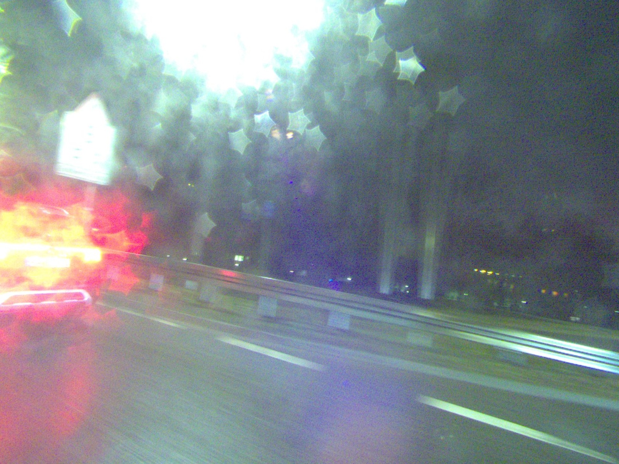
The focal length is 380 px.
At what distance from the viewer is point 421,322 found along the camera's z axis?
19.1 feet

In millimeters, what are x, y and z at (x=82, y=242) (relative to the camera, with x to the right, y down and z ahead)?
(-2738, 122, 4586)

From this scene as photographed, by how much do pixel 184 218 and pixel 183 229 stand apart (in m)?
1.55

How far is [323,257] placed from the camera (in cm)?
5349

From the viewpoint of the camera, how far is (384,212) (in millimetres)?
18090

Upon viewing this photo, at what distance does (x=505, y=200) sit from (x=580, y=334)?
203 feet

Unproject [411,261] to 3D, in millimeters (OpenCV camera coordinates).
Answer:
(5188, 1453, 19466)

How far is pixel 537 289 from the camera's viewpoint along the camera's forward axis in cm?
5552

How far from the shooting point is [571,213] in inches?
3099

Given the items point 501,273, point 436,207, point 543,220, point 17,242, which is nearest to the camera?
point 17,242

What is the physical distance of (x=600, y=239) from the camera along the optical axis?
62.1m

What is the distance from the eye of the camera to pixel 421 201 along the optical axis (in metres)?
18.4

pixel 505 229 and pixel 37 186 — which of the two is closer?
pixel 37 186

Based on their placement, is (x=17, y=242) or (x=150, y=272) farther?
(x=150, y=272)

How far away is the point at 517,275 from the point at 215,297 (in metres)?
65.2

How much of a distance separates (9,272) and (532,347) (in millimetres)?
6752

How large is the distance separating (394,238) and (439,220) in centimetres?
242

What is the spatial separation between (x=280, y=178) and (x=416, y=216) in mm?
8974

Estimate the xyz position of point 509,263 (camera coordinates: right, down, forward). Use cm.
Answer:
(2677, 414, 5139)

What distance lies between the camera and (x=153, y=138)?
36.3 feet

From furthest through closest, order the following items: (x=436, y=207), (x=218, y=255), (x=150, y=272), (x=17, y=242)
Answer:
(x=218, y=255)
(x=436, y=207)
(x=150, y=272)
(x=17, y=242)

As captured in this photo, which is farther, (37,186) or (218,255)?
(218,255)

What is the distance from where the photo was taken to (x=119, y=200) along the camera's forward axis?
35.6 ft
